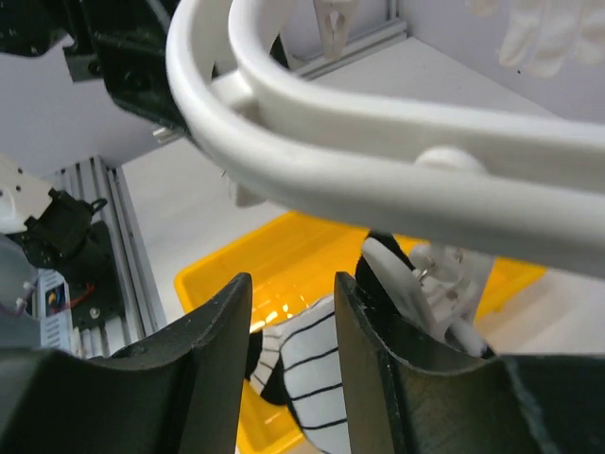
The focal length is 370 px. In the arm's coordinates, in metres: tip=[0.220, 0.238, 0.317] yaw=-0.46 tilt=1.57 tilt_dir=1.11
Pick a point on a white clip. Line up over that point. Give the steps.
White clip: pixel (335, 14)
Where the gripper would land: (293, 280)
Error right in the image ≈ 0.027 m
Error up in the image ≈ 0.086 m
Image right, in the arm's axes = (cos(yaw), sin(yaw)) = (cos(-0.46), sin(-0.46)) = (0.896, -0.444)
Image up, in the arm's axes = (-sin(yaw), cos(yaw)) = (0.444, 0.896)
Move = error right × image right + error up × image up = 0.027 × (0.896, -0.444) + 0.086 × (0.444, 0.896) = (0.062, 0.065) m
New position = tip + move = (0.220, 0.238) + (0.062, 0.065) = (0.282, 0.303) m
Length of the move = √(0.062² + 0.065²) = 0.090 m
Lined up before the move (within 0.02 m)? 0.090 ≥ 0.02, so no
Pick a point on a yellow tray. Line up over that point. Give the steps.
Yellow tray: pixel (293, 255)
Where the gripper would land: (293, 280)
Error right in the image ≈ -0.046 m
Error up in the image ≈ 0.230 m
Image right, in the arm's axes = (cos(yaw), sin(yaw)) = (cos(-0.46), sin(-0.46)) = (0.896, -0.444)
Image up, in the arm's axes = (-sin(yaw), cos(yaw)) = (0.444, 0.896)
Move = error right × image right + error up × image up = -0.046 × (0.896, -0.444) + 0.230 × (0.444, 0.896) = (0.061, 0.227) m
New position = tip + move = (0.220, 0.238) + (0.061, 0.227) = (0.281, 0.465) m
Length of the move = √(0.061² + 0.227²) = 0.235 m
Lined up before the move (within 0.02 m)? 0.235 ≥ 0.02, so no
